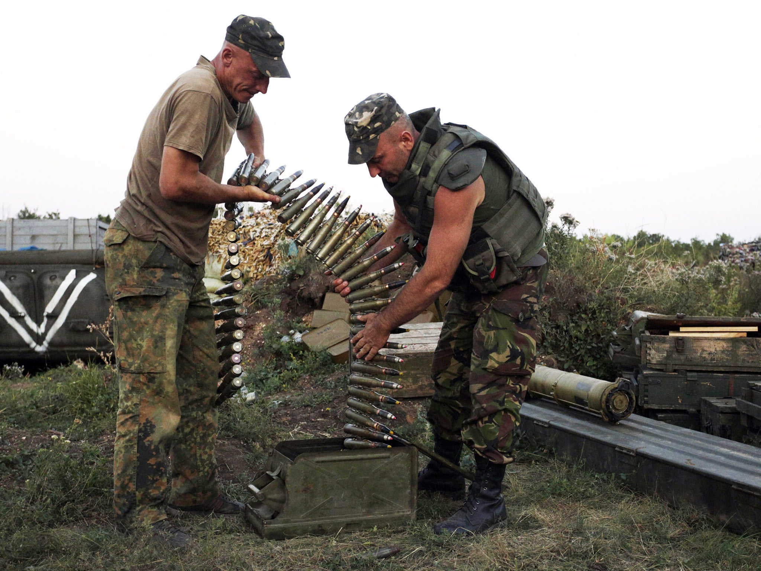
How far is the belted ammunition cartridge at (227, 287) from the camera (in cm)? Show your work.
Edges: (214, 293), (243, 284)
Physical size ≈ 21.9 cm
Size in the image = √((243 − 214)² + (293 − 284)²) = 30 px
Focal length ≈ 650 px
Depth = focal length × physical size / size in the image = 650 × 21.9 / 30 = 474.5 cm
